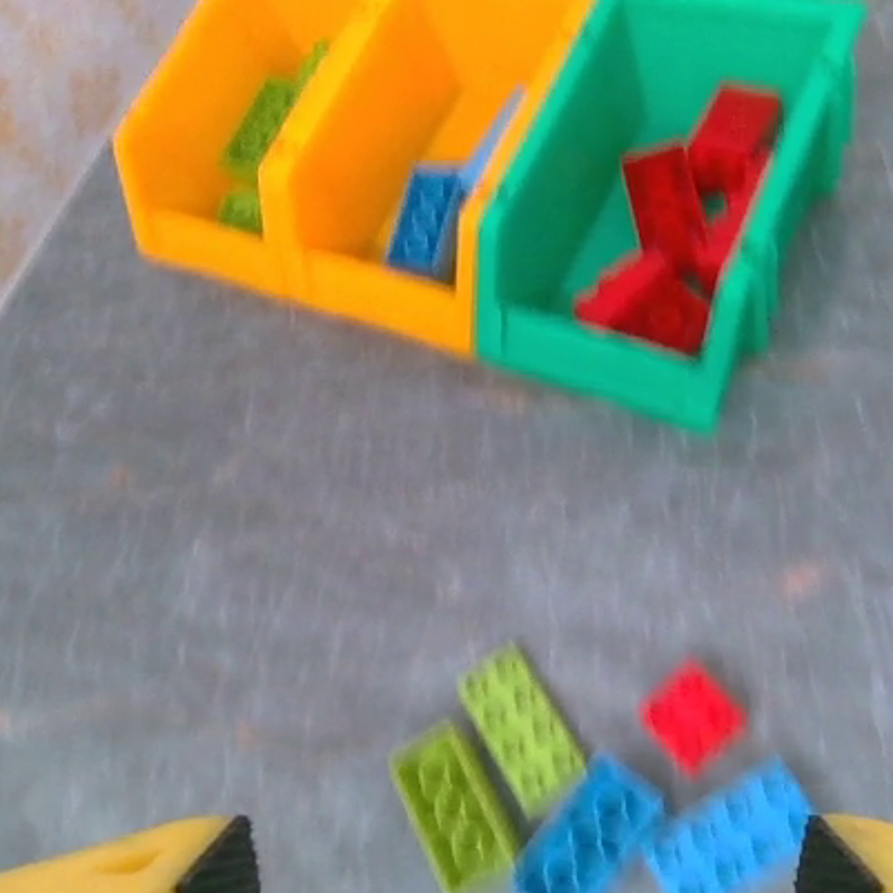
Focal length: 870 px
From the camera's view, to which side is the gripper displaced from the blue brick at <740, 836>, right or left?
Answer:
left
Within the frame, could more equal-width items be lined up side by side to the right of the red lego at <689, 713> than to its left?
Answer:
no
